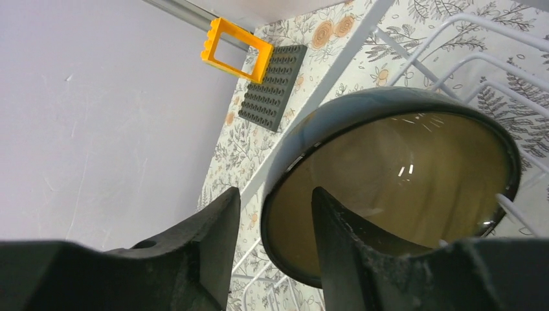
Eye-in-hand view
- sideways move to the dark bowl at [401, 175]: Right: 7.4 centimetres
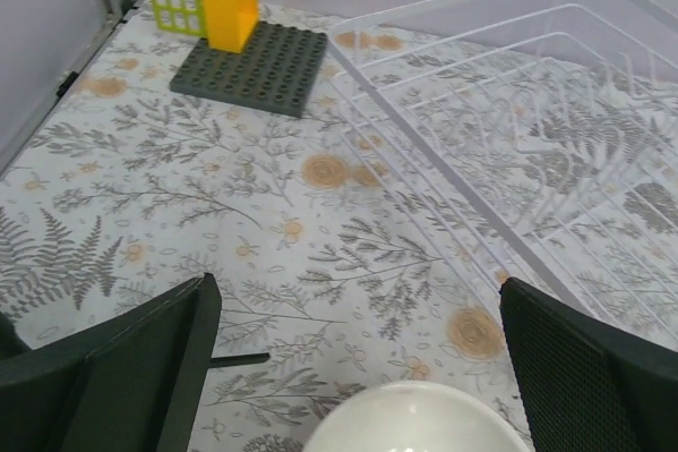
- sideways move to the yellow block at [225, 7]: Left: 12.6 centimetres
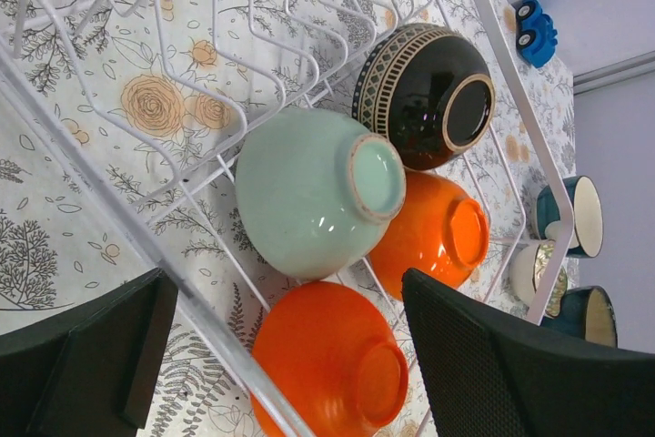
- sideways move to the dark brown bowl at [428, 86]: Right: 9.0 centimetres
